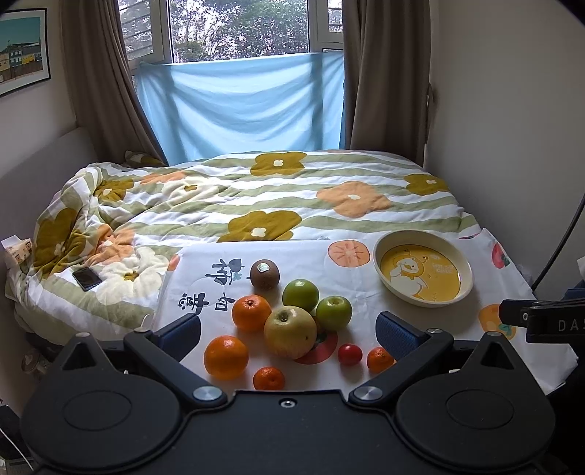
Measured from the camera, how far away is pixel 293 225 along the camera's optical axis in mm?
904

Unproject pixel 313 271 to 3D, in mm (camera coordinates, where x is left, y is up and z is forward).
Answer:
(-46, -32, 487)

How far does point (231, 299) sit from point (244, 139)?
1.434m

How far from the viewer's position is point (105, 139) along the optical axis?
1.377 metres

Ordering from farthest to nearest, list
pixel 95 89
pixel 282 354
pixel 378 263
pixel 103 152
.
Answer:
pixel 103 152 → pixel 95 89 → pixel 378 263 → pixel 282 354

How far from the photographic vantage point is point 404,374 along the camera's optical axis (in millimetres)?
69

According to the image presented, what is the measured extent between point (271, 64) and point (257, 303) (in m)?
1.527

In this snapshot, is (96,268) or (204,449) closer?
(204,449)

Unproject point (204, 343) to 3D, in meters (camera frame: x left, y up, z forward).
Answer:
(0.123, -0.133, 0.377)

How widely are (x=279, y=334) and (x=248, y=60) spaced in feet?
5.250

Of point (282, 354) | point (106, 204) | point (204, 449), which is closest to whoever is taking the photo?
point (204, 449)

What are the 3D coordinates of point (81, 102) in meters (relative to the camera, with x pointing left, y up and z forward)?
(1.302, 0.960, 1.147)

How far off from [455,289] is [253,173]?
1063 millimetres

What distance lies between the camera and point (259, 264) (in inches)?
17.81

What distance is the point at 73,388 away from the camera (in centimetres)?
5.0

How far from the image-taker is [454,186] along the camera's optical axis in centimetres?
121.5

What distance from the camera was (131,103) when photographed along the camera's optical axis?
127.8cm

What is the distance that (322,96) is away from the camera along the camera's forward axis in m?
1.479

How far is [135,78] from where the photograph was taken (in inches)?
49.60

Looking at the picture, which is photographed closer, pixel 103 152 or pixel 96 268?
pixel 96 268

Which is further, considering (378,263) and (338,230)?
(338,230)

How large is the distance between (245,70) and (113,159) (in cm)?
103.6

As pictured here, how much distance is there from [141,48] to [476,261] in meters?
1.964
